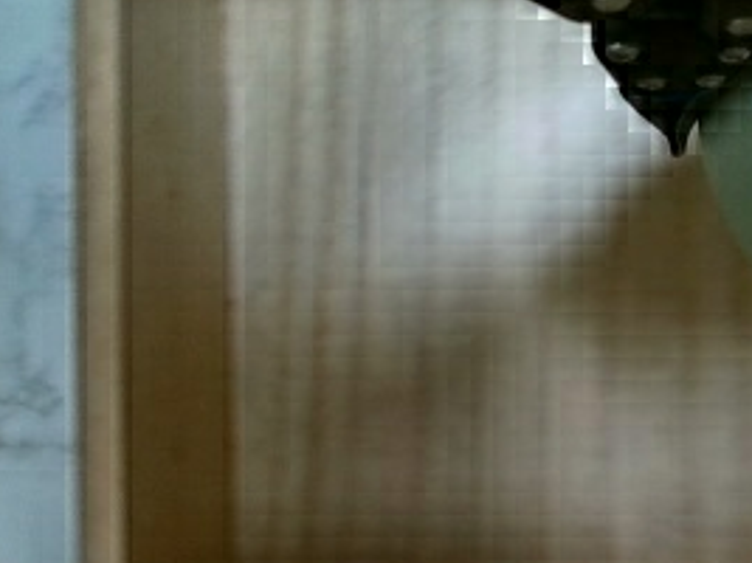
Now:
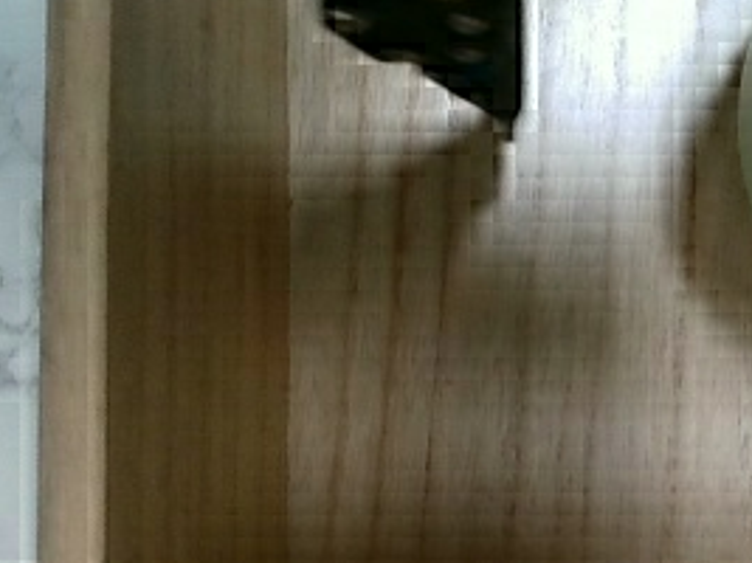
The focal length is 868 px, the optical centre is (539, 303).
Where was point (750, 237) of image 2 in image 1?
[596, 320]
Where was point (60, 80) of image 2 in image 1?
[93, 261]
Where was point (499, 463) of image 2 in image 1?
[406, 499]
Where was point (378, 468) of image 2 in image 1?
[311, 507]
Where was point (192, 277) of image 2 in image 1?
[174, 377]
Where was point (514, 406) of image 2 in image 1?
[416, 455]
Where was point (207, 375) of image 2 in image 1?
[183, 447]
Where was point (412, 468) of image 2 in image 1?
[337, 506]
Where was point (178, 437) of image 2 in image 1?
[167, 494]
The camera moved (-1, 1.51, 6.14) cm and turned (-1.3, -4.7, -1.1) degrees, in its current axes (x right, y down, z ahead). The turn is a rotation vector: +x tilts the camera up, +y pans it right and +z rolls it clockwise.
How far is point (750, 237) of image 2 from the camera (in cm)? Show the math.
Match in image 1: (596, 320)
Lens distortion: small
Corrected for the turn = (596, 320) rotated by (1.3, 4.7, 1.1) degrees = (668, 302)
Parallax in x = 668 − 750 = -82 px
Pixels from centre = 668 − 539 = 129 px
Depth = (focal length × move right − pixels from centre × move ahead) / parallax = (868 × (-1) − 129 × 6.14) / (-82) = (-868 − 792.06) / (-82) = -1660.06 / (-82) = 20.2 cm
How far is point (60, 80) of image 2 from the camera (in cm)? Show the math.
Match in image 1: (93, 261)
Lens distortion: small
Corrected for the turn = (93, 261) rotated by (1.3, 4.7, 1.1) degrees = (180, 236)
Parallax in y = 236 − 80 = 156 px
Pixels from centre = 236 − 303 = -67 px
Depth = (focal length × move down − pixels from centre × move ahead) / parallax = (868 × 1.51 − (-67) × 6.14) / 156 = (1310.68 − (-411.38)) / 156 = 1722.06 / 156 = 11.0 cm
